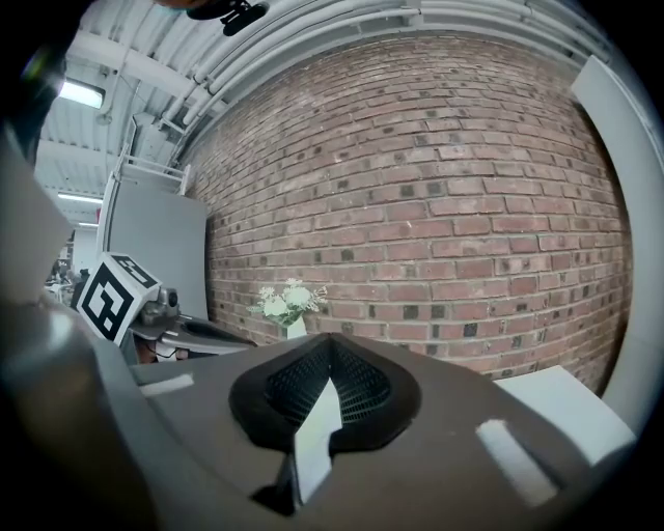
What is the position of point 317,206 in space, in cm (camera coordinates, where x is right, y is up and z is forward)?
(-5.0, 18.9, 53.2)

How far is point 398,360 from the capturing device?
0.065 metres

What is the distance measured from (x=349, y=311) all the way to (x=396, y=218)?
32.1 centimetres

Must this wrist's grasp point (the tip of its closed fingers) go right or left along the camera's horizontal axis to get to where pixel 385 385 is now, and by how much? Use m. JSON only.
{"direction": "right", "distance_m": 0.029}

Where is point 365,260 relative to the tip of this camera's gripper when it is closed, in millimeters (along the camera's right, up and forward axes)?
(107, 53, 359)

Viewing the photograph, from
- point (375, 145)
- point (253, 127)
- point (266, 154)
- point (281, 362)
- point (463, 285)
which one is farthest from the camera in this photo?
point (253, 127)

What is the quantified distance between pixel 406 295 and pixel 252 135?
1115 millimetres

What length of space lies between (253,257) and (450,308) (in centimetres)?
75.4

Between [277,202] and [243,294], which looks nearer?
[277,202]

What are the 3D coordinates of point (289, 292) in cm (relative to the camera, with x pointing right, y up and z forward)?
(-13.1, -9.9, 47.1)

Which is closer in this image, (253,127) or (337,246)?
(337,246)

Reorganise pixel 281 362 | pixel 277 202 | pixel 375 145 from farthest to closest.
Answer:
1. pixel 277 202
2. pixel 375 145
3. pixel 281 362

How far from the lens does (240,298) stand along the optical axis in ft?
2.283

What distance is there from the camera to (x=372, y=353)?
0.073m

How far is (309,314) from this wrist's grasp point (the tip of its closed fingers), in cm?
46.1

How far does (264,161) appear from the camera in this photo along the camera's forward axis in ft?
2.153

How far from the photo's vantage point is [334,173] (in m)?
0.510

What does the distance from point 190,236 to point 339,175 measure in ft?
2.635

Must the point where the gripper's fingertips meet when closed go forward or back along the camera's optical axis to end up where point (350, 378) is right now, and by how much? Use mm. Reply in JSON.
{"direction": "back", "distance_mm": 30}

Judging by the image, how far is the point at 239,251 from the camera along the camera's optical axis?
2.300 feet

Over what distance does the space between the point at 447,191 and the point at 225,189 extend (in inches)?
42.25

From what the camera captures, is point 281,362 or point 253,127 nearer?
point 281,362

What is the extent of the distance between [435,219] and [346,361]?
454 mm

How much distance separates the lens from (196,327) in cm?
15.2

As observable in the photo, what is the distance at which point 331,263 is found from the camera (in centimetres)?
51.1

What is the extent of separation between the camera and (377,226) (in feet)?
1.485

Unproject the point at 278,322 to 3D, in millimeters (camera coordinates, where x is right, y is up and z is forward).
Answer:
(-173, -197, 472)
